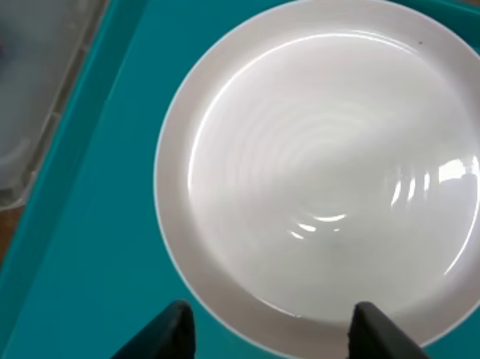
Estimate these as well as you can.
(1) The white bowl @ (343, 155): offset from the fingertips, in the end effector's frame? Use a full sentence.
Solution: Measured from the fingertips in the gripper's own frame, the white bowl @ (343, 155) lies 1.5 inches to the right, 0.9 inches down and 5.8 inches forward.
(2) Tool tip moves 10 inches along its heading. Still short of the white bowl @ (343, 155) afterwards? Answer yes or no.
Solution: No
